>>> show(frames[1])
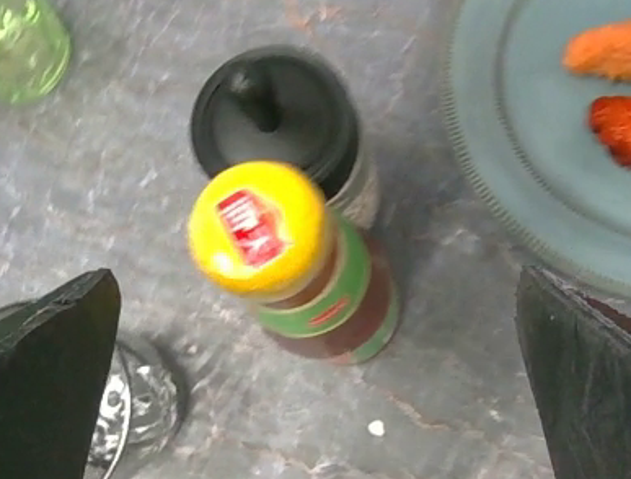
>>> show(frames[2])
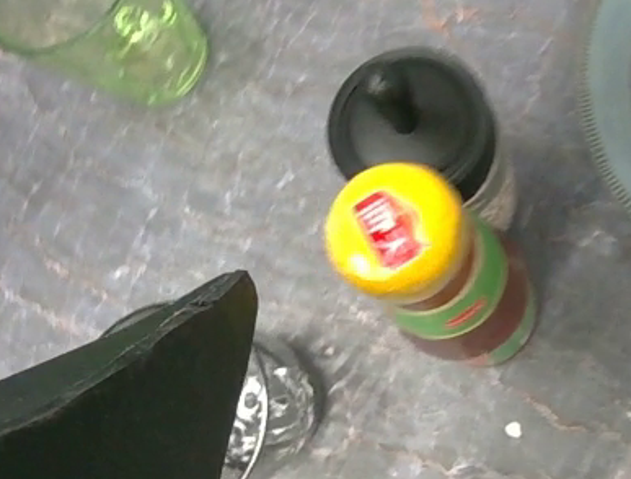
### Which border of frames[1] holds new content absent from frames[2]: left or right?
Right

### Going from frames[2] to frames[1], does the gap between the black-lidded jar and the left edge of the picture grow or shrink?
Shrink

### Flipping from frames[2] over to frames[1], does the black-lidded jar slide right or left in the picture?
Left

